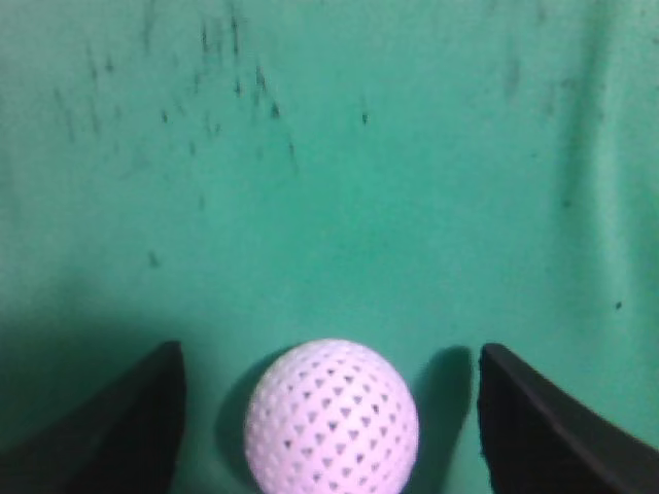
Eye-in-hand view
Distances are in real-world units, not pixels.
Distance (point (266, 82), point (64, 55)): 5.0 centimeters
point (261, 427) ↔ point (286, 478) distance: 1.2 centimeters
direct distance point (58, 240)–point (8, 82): 4.1 centimeters
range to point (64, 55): 12.5 centimeters
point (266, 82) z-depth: 12.3 centimeters
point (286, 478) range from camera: 10.7 centimeters
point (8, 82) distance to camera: 12.8 centimeters
